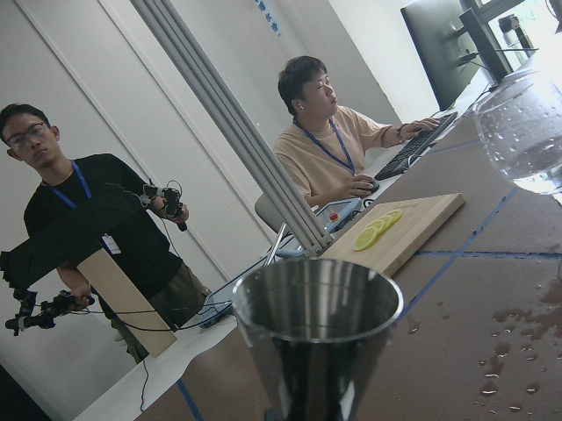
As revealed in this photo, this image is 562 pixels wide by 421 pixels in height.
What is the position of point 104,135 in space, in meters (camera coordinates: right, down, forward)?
(-1.095, -0.478, 2.522)

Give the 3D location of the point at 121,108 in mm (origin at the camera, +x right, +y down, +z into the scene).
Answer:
(-1003, -658, 2566)

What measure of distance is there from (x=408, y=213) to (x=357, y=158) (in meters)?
1.092

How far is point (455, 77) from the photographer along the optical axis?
1.276m

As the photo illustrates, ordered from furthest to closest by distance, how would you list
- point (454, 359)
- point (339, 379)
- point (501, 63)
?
point (501, 63) → point (454, 359) → point (339, 379)

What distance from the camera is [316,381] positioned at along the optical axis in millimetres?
177

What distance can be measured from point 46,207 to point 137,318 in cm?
65.8

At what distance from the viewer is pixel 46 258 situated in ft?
4.094

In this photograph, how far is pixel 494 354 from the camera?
386mm

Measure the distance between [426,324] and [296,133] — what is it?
134.4cm

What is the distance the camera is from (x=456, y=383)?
385mm

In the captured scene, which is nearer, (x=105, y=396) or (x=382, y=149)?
(x=105, y=396)

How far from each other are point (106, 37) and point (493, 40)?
7.320ft

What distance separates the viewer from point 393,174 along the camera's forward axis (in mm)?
1460

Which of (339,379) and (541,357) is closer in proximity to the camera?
(339,379)

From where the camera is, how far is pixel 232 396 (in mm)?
620

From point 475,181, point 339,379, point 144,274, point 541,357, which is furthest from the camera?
point 144,274

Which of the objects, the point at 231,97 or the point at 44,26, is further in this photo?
the point at 44,26

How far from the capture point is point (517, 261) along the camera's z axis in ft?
1.576

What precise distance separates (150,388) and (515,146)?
112.1 cm

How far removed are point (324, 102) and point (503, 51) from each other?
64.3cm

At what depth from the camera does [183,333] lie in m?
1.380

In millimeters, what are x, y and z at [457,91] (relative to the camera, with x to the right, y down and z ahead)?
(552, -380, 1276)
